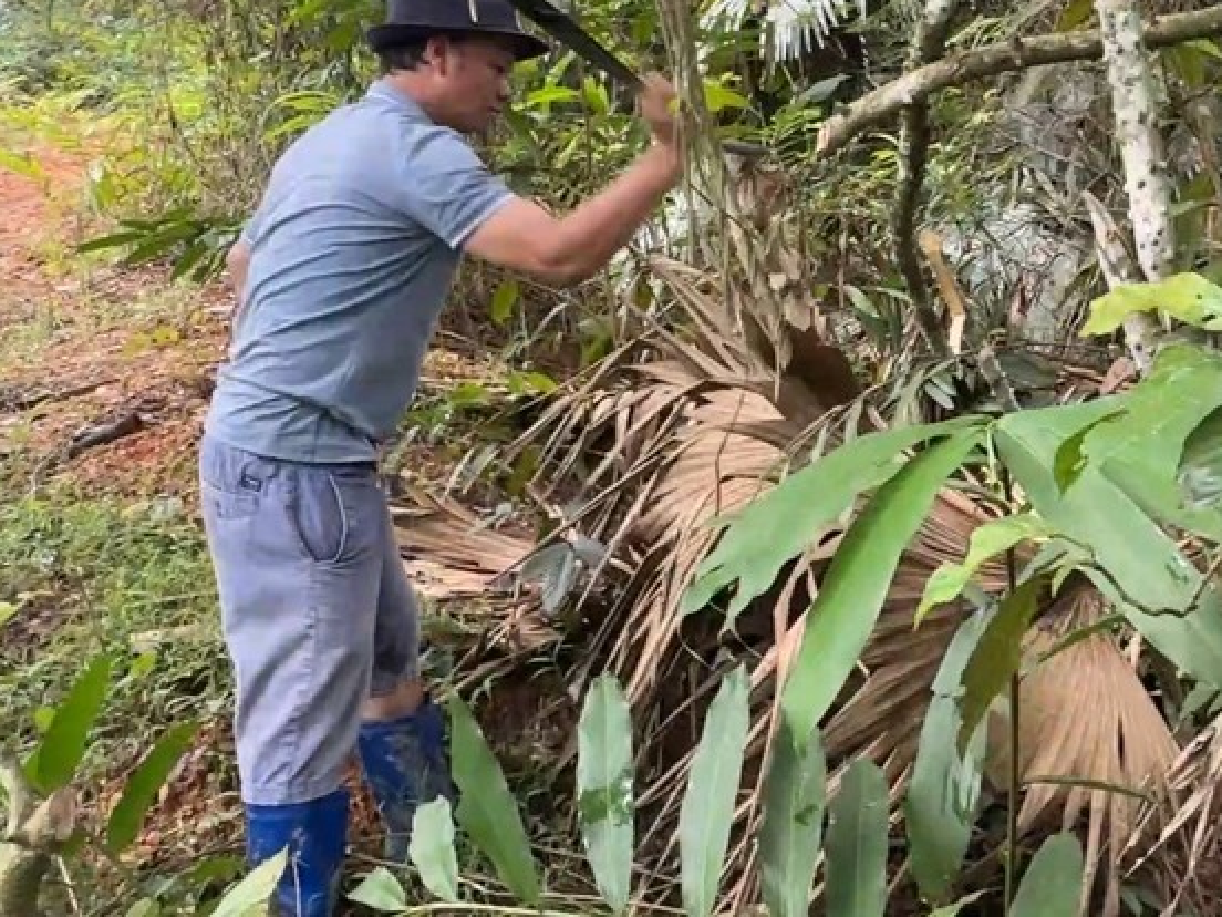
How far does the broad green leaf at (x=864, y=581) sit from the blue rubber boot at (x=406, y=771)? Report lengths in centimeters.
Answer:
194.7
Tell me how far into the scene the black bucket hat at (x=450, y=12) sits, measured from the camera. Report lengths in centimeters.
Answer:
302.3
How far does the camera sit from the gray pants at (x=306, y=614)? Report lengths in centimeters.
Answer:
293.4
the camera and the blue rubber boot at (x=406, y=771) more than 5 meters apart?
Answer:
no
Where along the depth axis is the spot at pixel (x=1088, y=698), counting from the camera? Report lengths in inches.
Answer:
97.7
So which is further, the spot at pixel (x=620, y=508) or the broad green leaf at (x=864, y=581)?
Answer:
spot at pixel (x=620, y=508)
